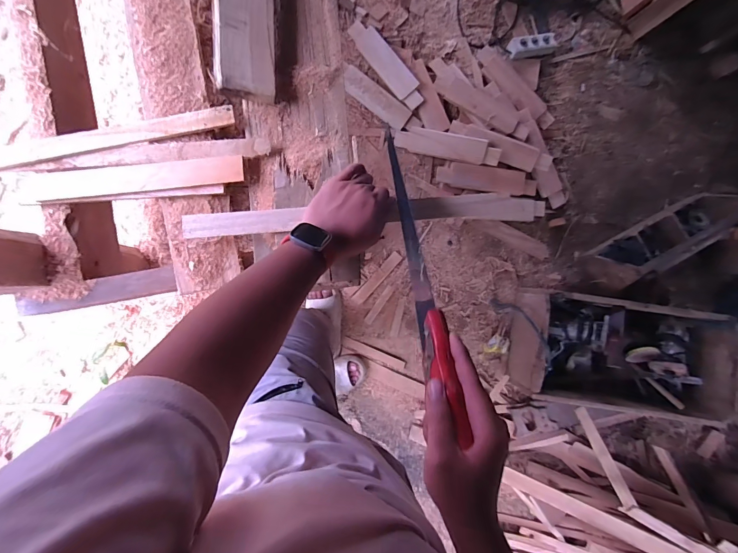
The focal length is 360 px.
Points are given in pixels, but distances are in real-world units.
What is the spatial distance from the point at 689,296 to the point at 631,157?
0.548 m

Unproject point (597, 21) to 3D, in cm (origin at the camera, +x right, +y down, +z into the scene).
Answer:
(82.2, -91.5, 128.7)

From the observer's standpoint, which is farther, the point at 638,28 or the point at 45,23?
the point at 638,28

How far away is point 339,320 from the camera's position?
1251mm

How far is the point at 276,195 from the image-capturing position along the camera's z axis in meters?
0.524

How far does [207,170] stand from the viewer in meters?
0.520

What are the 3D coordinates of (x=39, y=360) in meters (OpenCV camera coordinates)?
(-1.408, 0.360, 1.569)

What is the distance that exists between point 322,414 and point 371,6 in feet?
4.270

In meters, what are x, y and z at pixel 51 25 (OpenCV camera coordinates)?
(-0.478, -0.379, 0.554)

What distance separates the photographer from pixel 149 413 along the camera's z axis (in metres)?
0.221

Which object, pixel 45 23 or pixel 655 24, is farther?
pixel 655 24

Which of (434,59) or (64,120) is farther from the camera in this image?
(434,59)

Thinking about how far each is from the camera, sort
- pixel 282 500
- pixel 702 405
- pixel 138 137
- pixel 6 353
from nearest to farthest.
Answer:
pixel 282 500 → pixel 138 137 → pixel 702 405 → pixel 6 353

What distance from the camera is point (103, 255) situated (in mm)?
607

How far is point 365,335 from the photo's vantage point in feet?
4.207

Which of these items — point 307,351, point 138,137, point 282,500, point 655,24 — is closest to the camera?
point 282,500

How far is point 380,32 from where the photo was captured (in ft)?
3.930

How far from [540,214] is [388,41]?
78.9 centimetres

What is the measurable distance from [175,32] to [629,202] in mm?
1459

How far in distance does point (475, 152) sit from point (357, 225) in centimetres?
87.2

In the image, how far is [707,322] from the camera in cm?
107.5

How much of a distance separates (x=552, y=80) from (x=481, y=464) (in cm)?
143.3

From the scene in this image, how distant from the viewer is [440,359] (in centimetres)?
35.5
